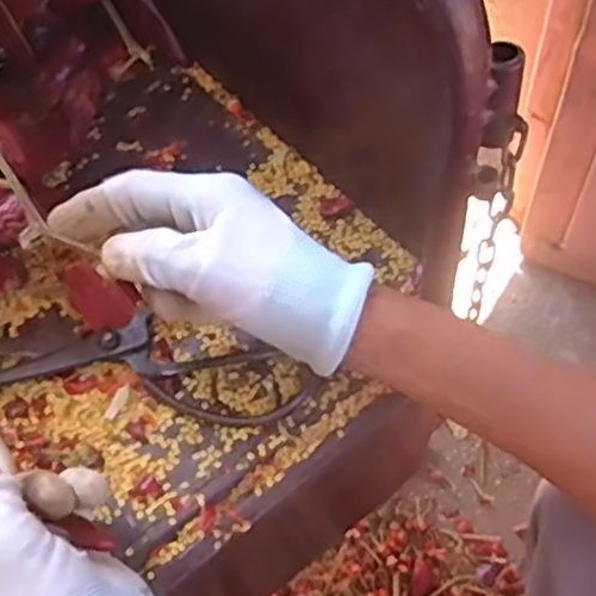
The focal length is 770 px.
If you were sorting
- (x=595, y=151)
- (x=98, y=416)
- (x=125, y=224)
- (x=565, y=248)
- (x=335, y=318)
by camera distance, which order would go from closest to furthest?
(x=335, y=318) < (x=125, y=224) < (x=98, y=416) < (x=595, y=151) < (x=565, y=248)

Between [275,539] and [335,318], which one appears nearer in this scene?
[335,318]

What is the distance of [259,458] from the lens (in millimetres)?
397

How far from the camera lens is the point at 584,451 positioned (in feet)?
1.159

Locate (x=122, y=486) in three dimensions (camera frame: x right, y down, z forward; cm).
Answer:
(-8.9, 9.6, 39.3)

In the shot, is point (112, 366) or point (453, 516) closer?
point (112, 366)

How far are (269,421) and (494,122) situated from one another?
0.186m

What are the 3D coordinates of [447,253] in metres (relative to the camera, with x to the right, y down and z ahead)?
(0.078, -0.023, 0.399)

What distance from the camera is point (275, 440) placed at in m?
0.400

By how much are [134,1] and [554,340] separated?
62.7 centimetres

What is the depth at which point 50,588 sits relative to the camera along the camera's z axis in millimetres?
297

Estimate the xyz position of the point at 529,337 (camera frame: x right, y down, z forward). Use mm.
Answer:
(282, 48, 922)

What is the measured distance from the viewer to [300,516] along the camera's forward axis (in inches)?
31.63

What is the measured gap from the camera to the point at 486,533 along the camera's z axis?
31.92 inches

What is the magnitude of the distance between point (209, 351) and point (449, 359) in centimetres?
14.2

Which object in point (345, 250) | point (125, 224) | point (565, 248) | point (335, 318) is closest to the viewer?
point (335, 318)

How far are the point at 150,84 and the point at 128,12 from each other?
0.047 m

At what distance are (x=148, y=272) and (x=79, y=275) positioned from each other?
44 millimetres

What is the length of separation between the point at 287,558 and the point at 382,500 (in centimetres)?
12.2

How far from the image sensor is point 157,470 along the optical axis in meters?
0.396

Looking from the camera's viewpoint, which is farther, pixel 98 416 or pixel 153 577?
pixel 98 416

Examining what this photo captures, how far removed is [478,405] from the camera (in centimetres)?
36.0

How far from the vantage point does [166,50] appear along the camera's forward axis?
1.795 ft
